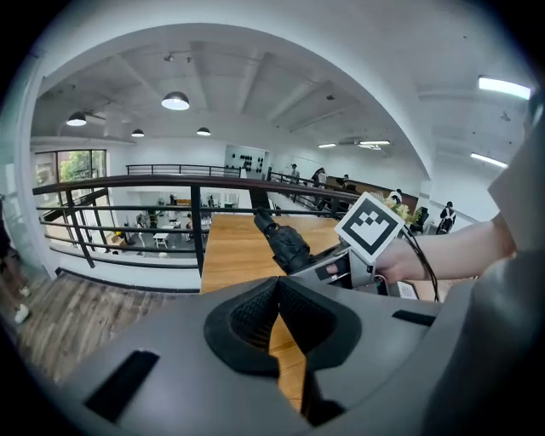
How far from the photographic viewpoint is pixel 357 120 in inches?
139.12

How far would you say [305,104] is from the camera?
3570 mm

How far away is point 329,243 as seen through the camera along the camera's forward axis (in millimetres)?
695

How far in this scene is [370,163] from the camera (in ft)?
16.660

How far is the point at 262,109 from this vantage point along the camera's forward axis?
14.752 feet

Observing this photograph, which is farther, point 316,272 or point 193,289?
point 193,289

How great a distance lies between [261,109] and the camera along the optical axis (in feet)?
14.786

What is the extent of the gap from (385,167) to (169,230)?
24.163 feet

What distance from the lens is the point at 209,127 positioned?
195.42 inches

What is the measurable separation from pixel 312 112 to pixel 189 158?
5965 millimetres

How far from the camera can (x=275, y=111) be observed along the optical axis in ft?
14.917

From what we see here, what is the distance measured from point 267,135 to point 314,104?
10.456 ft

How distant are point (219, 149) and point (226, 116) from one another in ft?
5.515

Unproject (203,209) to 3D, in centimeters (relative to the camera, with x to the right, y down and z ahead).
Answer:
(-52.2, -5.0, 89.6)

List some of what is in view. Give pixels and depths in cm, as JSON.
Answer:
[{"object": "umbrella", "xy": [284, 243], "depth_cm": 27.0}]

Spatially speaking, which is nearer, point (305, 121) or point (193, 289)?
point (193, 289)

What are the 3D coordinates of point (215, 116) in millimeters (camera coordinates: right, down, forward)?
(-2653, -4568, 4664)

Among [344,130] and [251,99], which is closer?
[251,99]
